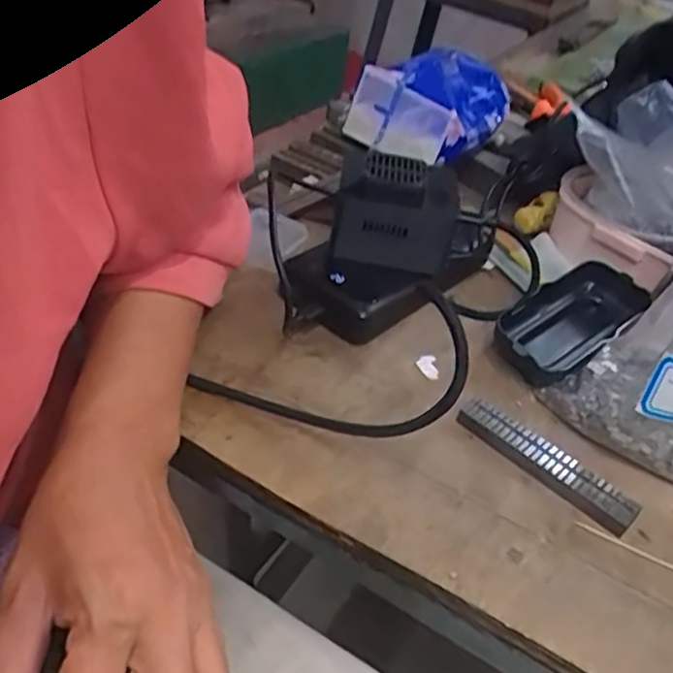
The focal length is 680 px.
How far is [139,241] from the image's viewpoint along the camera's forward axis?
11.51 inches

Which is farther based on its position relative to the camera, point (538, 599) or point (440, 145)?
point (440, 145)

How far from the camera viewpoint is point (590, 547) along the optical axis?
324 millimetres

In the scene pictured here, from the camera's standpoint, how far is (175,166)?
0.910ft

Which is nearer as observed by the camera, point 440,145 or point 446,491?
point 446,491

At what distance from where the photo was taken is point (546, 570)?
30.7 centimetres

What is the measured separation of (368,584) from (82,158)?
251mm

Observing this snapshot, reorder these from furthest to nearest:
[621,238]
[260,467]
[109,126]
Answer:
[621,238]
[260,467]
[109,126]

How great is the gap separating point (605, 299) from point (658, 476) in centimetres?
13.3

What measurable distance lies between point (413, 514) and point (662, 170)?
303mm

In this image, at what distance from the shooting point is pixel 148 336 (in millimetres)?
312

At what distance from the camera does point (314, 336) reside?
41.7 centimetres

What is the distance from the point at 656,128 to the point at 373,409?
26.6 cm

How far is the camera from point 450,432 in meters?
0.373

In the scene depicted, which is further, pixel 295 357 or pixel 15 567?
pixel 295 357

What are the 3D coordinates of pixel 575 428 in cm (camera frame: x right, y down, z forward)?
(13.3, 5.1, 38.0)

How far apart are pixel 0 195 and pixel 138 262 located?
0.339ft

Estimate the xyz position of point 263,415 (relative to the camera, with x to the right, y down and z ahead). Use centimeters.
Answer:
(-3.8, 4.2, 35.9)

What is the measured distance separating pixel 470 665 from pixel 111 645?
0.198 metres

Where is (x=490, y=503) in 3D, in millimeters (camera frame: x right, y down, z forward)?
(75, 82, 335)

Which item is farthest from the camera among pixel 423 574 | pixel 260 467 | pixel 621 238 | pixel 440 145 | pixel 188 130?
pixel 440 145

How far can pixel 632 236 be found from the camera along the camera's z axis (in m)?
0.443

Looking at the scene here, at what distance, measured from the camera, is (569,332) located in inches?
18.86
